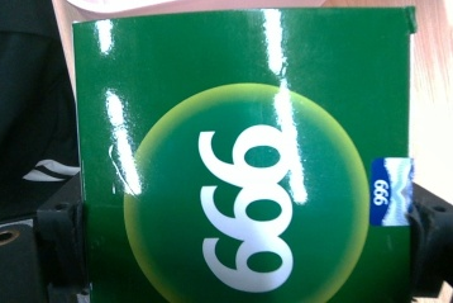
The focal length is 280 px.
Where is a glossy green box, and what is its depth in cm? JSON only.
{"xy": [243, 103], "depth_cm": 6.2}
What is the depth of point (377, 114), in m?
0.062
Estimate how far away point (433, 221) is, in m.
0.064
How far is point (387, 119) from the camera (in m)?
0.062
